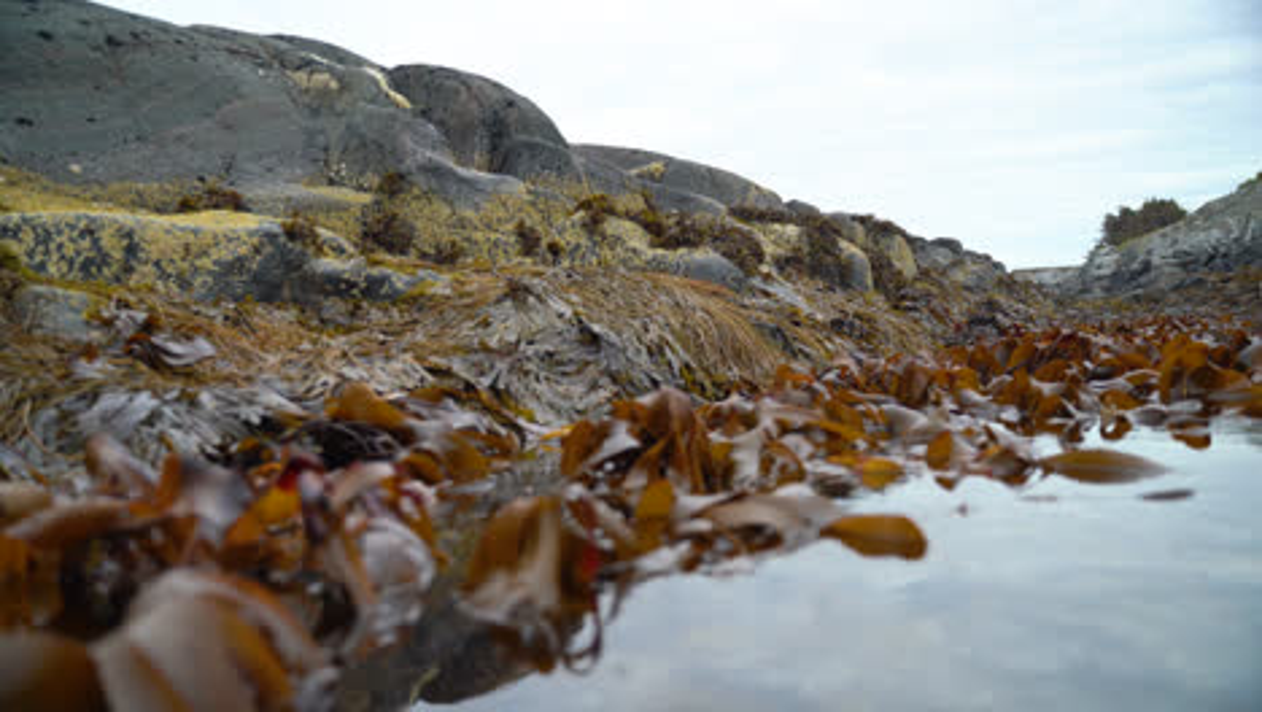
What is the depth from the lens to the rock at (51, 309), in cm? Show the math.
Edges: (13, 309), (95, 325)
Actual span parallel to the image plane ≈ 26.3 cm
Span in the image = sqrt((95 - 13)^2 + (325 - 309)^2) = 84 px
Focal length ≈ 680 px
Depth = focal length * actual span / span in the image = 680 * 26.3 / 84 = 212.9 cm
